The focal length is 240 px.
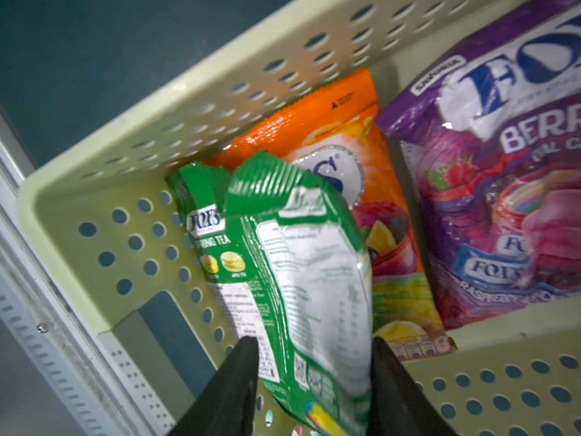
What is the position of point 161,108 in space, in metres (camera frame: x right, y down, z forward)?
(-0.042, -0.034, 0.083)

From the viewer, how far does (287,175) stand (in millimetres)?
89

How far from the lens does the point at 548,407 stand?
13.0 centimetres

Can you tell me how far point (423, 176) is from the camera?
120 millimetres

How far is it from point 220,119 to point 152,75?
0.311 feet

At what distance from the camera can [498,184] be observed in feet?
0.351

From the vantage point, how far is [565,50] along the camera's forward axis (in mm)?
85

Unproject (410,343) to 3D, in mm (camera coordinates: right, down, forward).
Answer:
(69, 66, 136)

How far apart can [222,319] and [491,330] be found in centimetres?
18.0

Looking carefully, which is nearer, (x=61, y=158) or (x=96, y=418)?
(x=61, y=158)

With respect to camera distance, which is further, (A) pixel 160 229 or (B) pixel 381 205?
(A) pixel 160 229

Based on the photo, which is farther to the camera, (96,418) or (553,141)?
(96,418)

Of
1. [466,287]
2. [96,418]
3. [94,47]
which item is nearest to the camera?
[466,287]

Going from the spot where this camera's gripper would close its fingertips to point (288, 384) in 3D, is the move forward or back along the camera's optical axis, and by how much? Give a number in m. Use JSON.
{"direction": "forward", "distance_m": 0.023}

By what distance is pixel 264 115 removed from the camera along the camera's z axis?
0.123m

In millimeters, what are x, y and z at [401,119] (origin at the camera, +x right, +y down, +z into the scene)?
(54, -45, 114)

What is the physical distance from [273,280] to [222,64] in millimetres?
79

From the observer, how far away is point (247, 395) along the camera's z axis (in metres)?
0.085

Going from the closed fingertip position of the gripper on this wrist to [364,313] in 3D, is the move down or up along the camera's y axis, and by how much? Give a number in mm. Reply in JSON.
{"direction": "up", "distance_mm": 22}

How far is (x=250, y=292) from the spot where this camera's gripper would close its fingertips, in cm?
4.6

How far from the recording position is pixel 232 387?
0.231ft

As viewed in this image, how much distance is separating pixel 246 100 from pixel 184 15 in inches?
3.79

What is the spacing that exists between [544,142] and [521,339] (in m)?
0.131

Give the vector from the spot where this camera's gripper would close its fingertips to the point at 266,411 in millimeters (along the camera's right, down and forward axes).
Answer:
(-21, 58, 52)

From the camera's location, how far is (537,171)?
0.330ft

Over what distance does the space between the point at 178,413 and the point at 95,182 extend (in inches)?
4.47

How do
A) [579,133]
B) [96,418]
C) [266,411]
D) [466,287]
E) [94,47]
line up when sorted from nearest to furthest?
[579,133], [466,287], [266,411], [94,47], [96,418]
